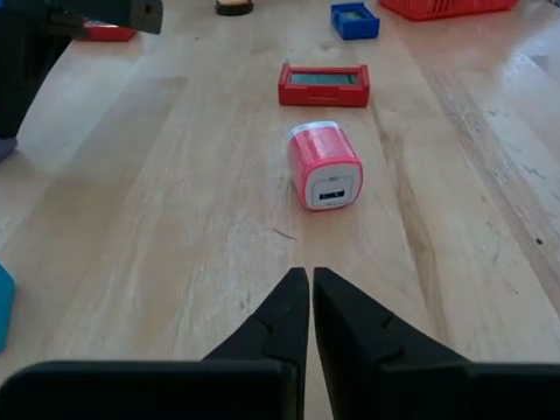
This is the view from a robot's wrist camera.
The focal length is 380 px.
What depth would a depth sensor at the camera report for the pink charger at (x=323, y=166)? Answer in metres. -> Approx. 0.168 metres.
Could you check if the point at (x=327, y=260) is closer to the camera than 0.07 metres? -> No.
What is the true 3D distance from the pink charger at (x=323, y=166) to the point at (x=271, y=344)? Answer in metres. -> Approx. 0.115 metres.
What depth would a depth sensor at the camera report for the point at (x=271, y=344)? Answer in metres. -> Approx. 0.062 metres.
